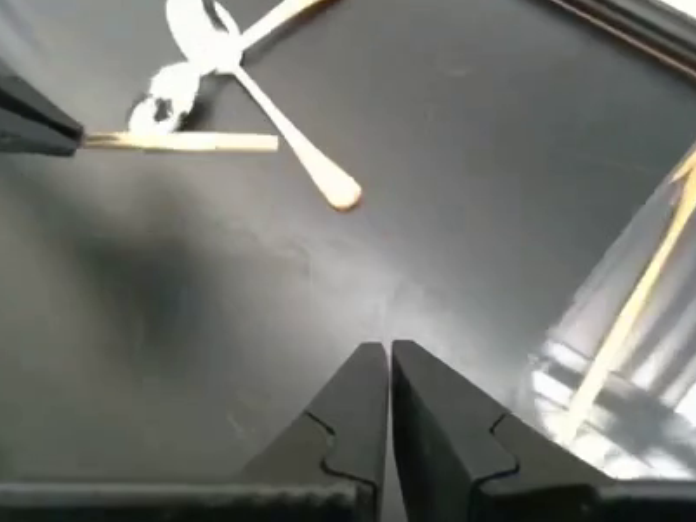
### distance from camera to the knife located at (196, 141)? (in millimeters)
Somewhere near 384 millimeters.

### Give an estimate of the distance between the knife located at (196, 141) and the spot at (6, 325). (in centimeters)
17.2 centimeters

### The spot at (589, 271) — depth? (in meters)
About 0.325 meters from the camera.

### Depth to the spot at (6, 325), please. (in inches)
Approximately 13.8 inches.

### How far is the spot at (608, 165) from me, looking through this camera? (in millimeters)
Roughly 347 millimeters from the viewpoint.

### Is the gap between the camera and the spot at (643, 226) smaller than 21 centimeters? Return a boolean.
false

